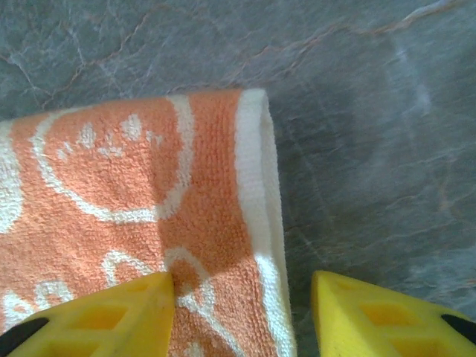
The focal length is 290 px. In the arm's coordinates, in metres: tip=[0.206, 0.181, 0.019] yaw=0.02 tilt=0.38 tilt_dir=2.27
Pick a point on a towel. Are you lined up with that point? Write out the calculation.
Towel: pixel (121, 191)
Going straight down, the gripper lands at: (242, 285)
Gap right in the image ≈ -0.035 m
Gap up in the image ≈ 0.031 m
Image right, in the arm's axes = (cos(yaw), sin(yaw)) = (cos(0.02), sin(0.02)) = (1.000, 0.020)
Image up, in the arm's axes = (-sin(yaw), cos(yaw)) = (-0.020, 1.000)
Move = gap right × image right + gap up × image up = -0.035 × (1.000, 0.020) + 0.031 × (-0.020, 1.000) = (-0.036, 0.030) m
New position = tip + move = (0.206, 0.181) + (-0.036, 0.030) = (0.170, 0.211) m
Distance to move = √((-0.036)² + 0.030²) = 0.047 m
Lined up (within 0.02 m)? 0.047 ≥ 0.02, so no
